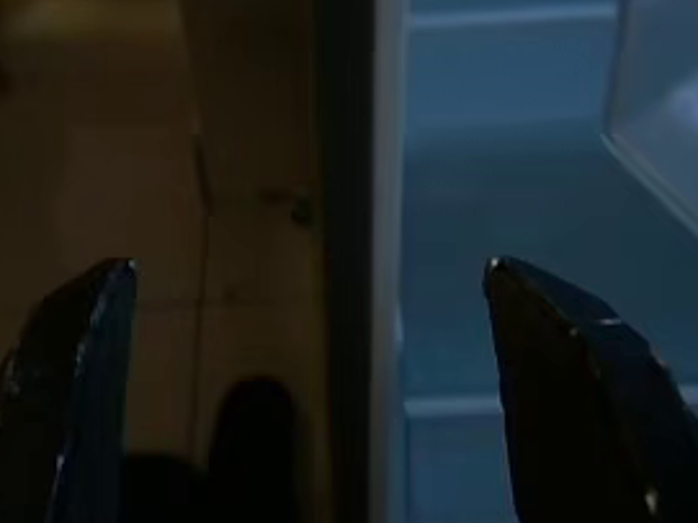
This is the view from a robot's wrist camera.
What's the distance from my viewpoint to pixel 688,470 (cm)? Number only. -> 7.8
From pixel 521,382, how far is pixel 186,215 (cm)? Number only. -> 91.0
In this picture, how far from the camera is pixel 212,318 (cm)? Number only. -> 91.2
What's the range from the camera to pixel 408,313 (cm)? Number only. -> 56.1
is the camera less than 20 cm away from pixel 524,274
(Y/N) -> Y
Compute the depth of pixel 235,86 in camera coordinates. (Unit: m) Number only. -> 0.891
